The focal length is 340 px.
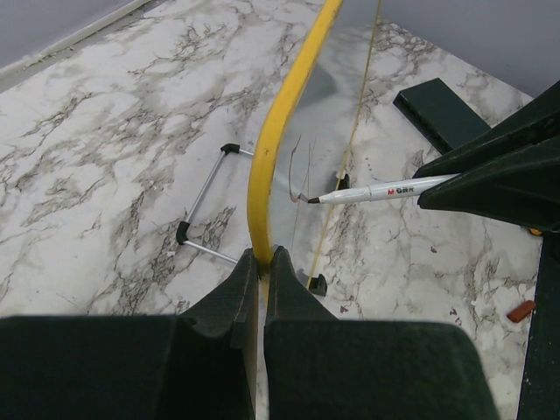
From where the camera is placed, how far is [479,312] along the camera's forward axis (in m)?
0.40

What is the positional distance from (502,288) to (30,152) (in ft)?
1.94

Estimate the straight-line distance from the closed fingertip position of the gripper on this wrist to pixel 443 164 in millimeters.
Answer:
120

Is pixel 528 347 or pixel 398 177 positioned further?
pixel 398 177

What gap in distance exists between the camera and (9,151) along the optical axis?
38.5cm

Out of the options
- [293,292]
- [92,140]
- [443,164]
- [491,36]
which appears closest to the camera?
[293,292]

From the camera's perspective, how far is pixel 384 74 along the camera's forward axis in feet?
1.96

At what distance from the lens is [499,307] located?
41.2cm

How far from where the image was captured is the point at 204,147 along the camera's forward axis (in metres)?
0.44

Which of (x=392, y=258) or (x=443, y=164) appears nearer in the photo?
(x=443, y=164)

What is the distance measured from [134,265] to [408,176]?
14.76 inches

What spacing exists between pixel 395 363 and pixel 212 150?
17.00 inches

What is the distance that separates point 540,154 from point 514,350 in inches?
12.69

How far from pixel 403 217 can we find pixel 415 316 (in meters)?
0.13

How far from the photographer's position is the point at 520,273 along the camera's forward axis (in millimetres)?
443

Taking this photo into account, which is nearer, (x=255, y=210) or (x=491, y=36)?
(x=255, y=210)

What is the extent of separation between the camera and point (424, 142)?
0.53 metres

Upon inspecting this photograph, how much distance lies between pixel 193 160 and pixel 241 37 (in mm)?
274

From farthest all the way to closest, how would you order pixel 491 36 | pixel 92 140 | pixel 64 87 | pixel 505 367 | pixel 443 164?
pixel 491 36, pixel 64 87, pixel 92 140, pixel 505 367, pixel 443 164

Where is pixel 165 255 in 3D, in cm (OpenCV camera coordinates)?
(-12.4, 4.4, 36.1)

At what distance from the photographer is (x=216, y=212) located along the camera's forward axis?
1.300 feet

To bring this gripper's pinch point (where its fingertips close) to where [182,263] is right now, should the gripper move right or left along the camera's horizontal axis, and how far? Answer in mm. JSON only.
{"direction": "left", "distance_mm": 99}

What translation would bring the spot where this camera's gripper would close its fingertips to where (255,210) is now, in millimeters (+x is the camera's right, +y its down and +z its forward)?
(-2, -20, -44)

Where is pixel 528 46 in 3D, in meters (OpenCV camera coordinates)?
(0.461, -0.315, 0.637)

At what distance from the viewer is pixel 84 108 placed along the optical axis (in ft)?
1.43

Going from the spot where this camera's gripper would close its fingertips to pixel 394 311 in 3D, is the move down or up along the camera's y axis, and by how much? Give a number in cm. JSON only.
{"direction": "down", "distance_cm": 9.0}

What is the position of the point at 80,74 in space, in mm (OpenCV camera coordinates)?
(-275, -190, 462)
